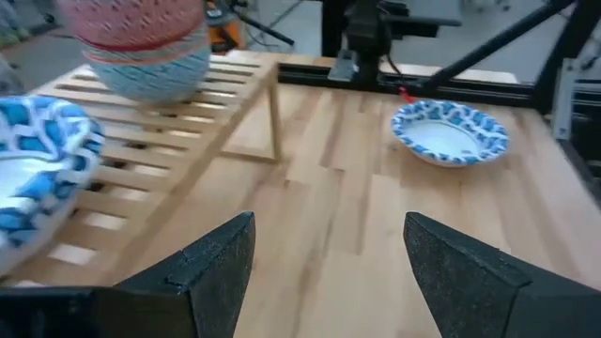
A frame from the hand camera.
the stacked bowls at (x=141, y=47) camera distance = 0.258 m
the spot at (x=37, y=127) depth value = 0.226 m
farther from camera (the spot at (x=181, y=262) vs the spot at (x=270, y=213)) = the spot at (x=270, y=213)
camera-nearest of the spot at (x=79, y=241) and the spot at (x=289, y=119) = the spot at (x=79, y=241)
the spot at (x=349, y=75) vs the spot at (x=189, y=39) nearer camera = the spot at (x=189, y=39)
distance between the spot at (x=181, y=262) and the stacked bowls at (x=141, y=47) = 0.254 m
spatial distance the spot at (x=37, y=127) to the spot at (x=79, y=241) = 0.102 m
